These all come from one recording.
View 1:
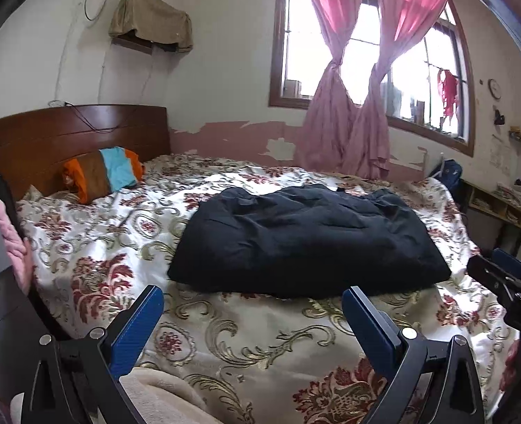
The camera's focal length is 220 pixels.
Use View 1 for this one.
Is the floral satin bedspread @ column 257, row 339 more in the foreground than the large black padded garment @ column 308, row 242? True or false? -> true
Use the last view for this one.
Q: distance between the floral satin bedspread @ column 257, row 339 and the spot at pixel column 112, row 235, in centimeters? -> roughly 41.5 cm
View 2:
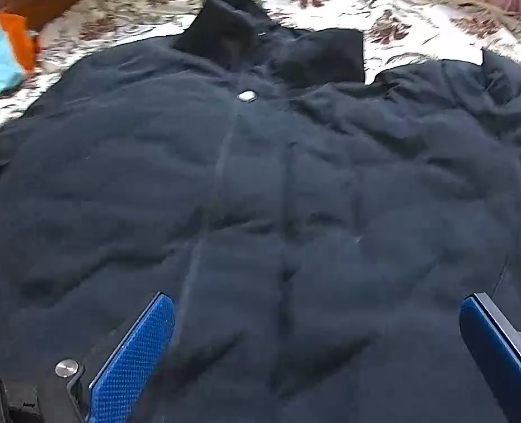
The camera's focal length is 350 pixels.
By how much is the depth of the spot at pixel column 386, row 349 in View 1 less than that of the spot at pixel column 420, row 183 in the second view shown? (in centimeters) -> 18.3 cm
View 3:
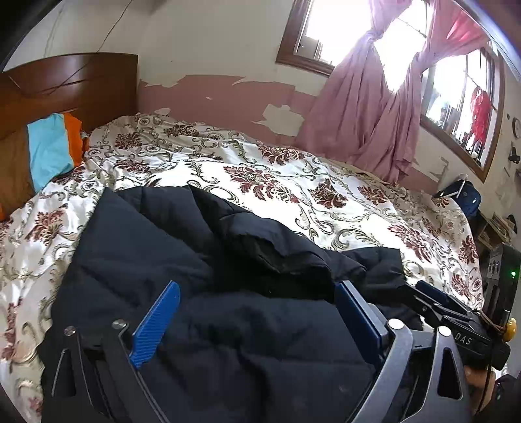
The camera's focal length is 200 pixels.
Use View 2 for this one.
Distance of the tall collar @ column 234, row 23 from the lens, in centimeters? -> roughly 37.1 cm
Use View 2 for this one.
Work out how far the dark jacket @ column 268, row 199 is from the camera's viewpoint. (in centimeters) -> roughly 25.3 cm
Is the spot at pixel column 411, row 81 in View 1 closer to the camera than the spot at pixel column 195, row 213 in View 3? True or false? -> false
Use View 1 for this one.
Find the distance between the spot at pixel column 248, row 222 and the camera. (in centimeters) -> roughly 40.0 cm
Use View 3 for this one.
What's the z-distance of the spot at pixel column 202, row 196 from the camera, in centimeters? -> roughly 27.2 cm
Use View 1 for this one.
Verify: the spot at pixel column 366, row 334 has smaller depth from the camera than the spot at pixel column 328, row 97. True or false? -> true
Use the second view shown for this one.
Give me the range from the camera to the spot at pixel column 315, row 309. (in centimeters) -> roughly 18.3 cm
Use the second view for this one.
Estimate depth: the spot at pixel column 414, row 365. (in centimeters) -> roughly 13.9 cm
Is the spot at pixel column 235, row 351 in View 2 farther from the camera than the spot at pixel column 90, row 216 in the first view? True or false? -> false
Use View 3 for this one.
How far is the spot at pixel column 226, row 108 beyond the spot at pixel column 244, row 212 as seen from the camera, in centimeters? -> roughly 70.0 cm
